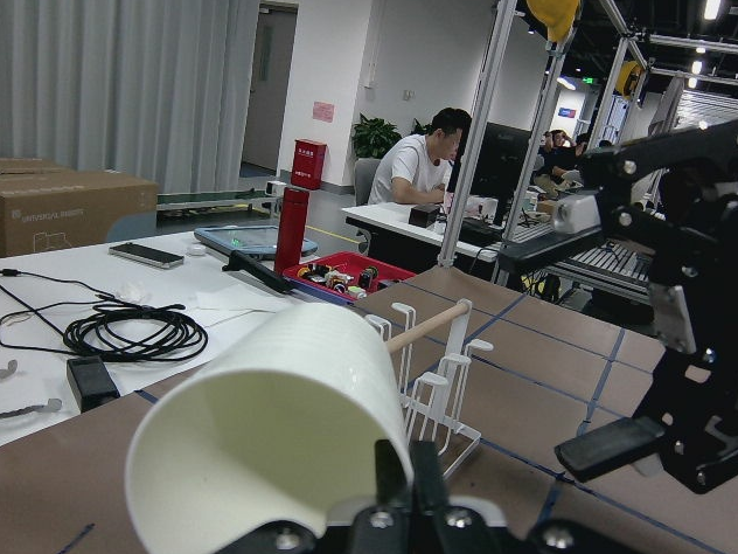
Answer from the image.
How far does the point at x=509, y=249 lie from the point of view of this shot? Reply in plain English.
About 201 millimetres from the camera.
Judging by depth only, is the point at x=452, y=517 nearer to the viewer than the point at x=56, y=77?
Yes.
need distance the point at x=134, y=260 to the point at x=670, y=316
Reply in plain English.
Close to 1274 millimetres.
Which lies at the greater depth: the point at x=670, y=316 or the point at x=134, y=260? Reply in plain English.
The point at x=134, y=260 is more distant.
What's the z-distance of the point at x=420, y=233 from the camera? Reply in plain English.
Estimated at 2129 millimetres.
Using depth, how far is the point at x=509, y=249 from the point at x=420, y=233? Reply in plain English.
roughly 1941 millimetres
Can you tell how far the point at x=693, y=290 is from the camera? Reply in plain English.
Approximately 202 millimetres.
